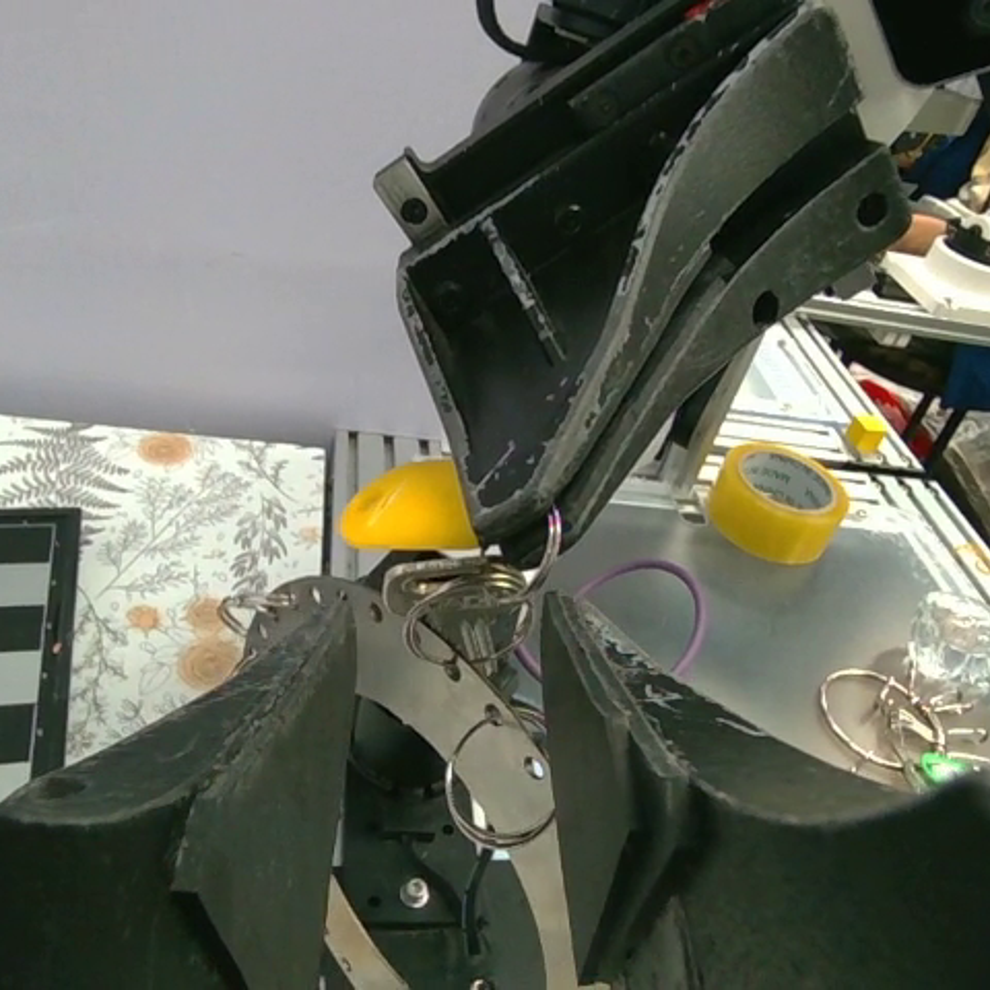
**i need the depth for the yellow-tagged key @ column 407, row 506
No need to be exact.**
161 millimetres.

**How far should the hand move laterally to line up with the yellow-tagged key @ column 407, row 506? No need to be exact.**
Left 7 millimetres.

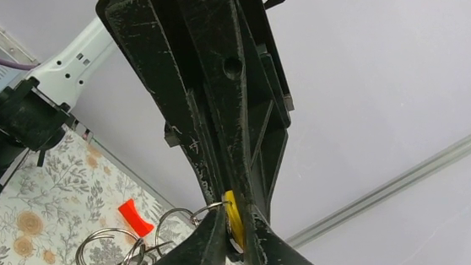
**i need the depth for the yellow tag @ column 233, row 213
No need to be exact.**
151 millimetres.

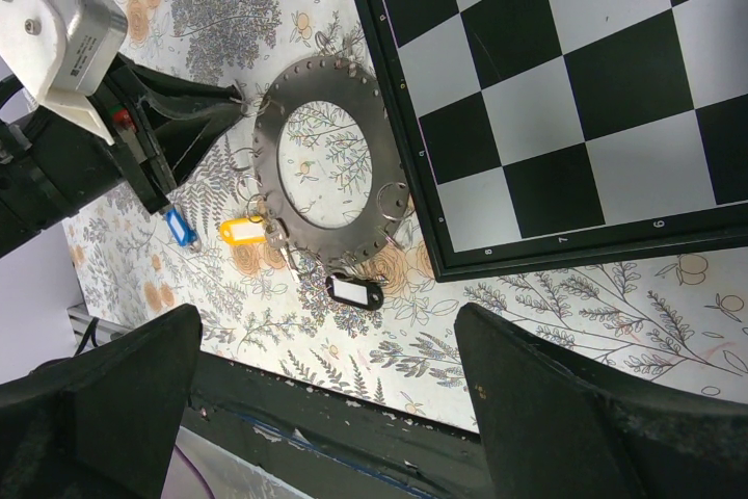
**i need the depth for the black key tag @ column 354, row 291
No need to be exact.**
312 millimetres.

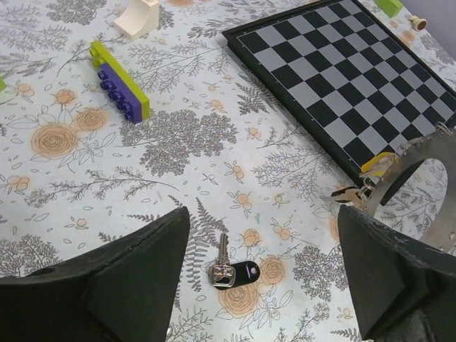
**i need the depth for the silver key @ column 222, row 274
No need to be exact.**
290 millimetres.

